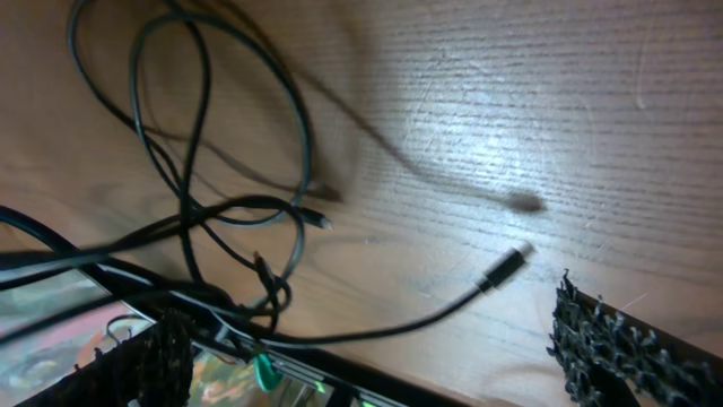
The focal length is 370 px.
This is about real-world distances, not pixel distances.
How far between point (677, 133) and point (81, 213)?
2.011ft

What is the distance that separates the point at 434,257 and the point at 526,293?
2.32 inches

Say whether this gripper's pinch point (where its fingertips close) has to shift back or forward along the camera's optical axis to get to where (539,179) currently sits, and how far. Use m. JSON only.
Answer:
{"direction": "forward", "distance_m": 0.079}

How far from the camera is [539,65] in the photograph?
0.145 metres

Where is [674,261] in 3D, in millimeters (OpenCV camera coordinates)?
(147, 28, 168)

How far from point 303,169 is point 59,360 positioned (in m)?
0.974

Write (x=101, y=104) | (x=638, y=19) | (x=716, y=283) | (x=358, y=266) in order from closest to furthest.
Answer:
(x=638, y=19) < (x=716, y=283) < (x=358, y=266) < (x=101, y=104)

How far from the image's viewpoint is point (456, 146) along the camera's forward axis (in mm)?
183

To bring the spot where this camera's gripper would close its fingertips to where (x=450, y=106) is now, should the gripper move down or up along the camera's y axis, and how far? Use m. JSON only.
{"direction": "up", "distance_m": 0.079}

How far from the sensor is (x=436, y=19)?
0.152 metres

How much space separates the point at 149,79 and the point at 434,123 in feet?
0.682

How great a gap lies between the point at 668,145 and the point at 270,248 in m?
0.277

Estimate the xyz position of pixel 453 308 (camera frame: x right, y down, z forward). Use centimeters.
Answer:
(6.8, 7.6, 26.1)

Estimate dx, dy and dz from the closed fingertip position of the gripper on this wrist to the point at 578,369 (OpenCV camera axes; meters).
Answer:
(0.047, 0.000, -0.018)

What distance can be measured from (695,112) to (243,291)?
1.301 feet

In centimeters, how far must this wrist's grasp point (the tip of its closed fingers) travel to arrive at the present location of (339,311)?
25.2

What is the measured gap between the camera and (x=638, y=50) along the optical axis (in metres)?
0.128

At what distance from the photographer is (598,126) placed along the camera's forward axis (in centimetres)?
14.8

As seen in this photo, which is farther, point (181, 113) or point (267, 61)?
point (181, 113)

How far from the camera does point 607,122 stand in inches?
5.77

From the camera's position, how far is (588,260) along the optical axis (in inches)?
7.43

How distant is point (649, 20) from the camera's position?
0.401 feet

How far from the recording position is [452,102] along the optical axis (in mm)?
170

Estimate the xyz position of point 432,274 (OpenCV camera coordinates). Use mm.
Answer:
(50, 49, 249)

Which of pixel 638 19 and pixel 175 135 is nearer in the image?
pixel 638 19

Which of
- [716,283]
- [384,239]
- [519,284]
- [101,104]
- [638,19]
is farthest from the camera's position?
[101,104]

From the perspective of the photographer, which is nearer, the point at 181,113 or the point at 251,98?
the point at 251,98
